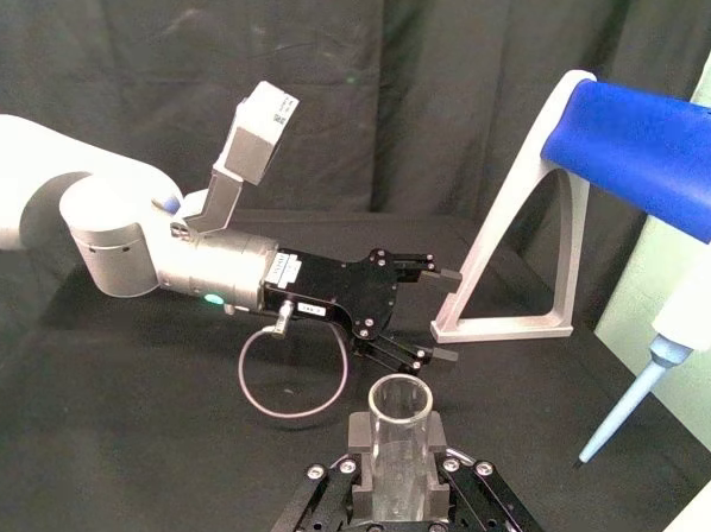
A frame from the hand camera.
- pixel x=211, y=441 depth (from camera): 36.0 cm
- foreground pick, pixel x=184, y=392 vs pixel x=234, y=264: pixel x=234, y=264
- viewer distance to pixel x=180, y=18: 64.3 cm
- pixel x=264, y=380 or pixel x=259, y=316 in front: pixel x=264, y=380
